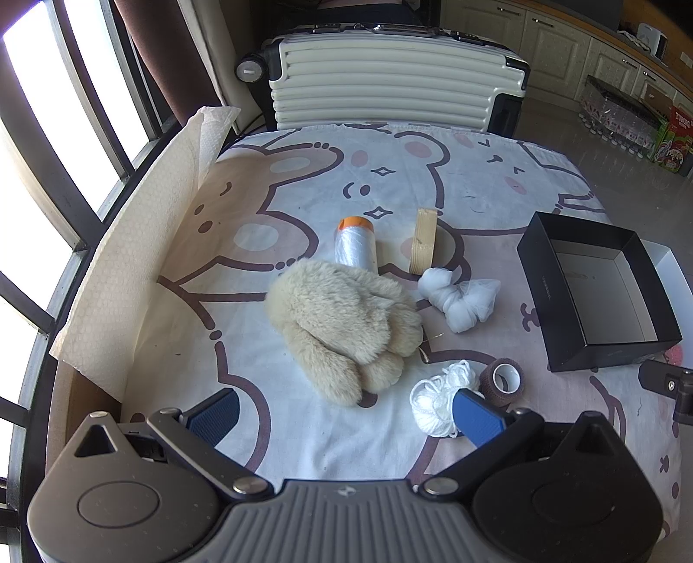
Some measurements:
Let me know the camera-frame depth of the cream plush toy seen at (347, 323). approx. 26.6 centimeters
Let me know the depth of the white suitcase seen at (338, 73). approx. 45.0 centimeters
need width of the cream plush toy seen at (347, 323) approx. 11.5 centimeters
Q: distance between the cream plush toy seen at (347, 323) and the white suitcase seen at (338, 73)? approx. 46.9 centimeters
